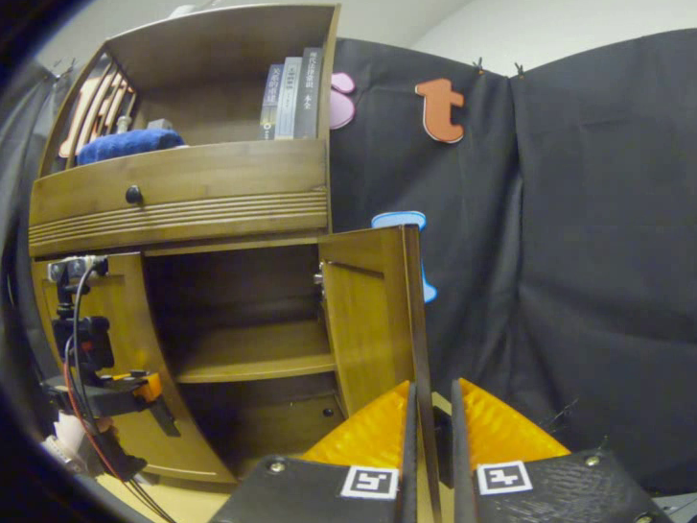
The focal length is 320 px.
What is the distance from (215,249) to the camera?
0.395 metres

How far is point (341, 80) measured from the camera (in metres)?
0.765

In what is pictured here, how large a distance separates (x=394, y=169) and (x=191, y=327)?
73.0 cm

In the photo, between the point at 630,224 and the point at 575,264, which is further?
the point at 575,264

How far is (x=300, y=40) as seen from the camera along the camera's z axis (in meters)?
0.501

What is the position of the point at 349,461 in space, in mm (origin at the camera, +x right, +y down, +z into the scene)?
(-5, 73, 81)

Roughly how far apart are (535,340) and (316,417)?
0.776 metres

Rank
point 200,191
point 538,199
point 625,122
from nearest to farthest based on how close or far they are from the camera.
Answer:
point 200,191
point 625,122
point 538,199

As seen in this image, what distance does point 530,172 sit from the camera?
0.907 metres

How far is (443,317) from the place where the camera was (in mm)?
911

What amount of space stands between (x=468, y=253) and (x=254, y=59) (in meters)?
0.888

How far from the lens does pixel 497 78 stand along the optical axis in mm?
942

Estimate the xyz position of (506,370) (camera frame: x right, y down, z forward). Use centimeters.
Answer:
(58.5, 49.1, 100.1)

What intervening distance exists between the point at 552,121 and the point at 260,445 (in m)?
1.447

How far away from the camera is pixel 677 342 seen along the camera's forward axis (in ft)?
1.323

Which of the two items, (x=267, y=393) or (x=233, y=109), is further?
(x=267, y=393)

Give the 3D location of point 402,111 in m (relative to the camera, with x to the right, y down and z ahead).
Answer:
(0.140, -0.519, 0.830)

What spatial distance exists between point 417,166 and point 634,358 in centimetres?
90.8

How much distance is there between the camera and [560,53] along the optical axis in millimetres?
736

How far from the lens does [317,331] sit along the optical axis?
662 mm

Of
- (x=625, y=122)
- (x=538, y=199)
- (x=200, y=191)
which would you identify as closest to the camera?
(x=200, y=191)

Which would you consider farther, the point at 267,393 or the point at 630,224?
the point at 267,393

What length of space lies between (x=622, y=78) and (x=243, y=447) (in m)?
1.619
